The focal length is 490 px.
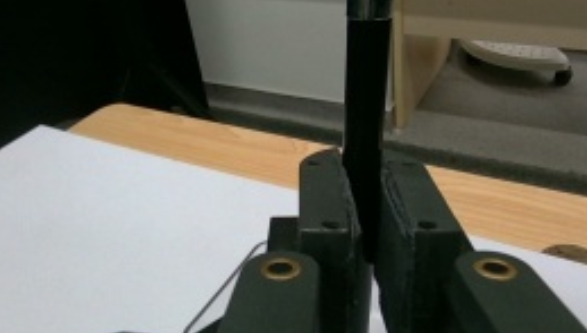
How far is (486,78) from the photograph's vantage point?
177.3 cm

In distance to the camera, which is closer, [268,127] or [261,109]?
[268,127]

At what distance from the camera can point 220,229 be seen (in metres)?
0.385

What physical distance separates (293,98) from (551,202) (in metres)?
1.420

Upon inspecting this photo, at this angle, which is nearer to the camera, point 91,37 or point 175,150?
point 175,150

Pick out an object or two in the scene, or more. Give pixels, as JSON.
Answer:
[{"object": "thin black pen", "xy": [366, 94]}]

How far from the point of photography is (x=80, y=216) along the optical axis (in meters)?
0.423

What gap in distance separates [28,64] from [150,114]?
85.1 centimetres

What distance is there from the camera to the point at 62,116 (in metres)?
1.387

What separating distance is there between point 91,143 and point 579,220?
459 millimetres

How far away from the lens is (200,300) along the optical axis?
33.1 cm

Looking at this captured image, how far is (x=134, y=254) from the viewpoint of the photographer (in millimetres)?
377

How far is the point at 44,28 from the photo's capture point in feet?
4.175

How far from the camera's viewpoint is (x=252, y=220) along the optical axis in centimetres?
38.8

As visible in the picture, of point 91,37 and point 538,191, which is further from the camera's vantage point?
point 91,37

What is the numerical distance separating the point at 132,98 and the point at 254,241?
1341 millimetres

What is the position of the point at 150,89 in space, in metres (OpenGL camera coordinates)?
(-0.451, 0.245, -1.577)

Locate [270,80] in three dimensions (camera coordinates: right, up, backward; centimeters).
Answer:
(-7.6, 29.3, -168.0)
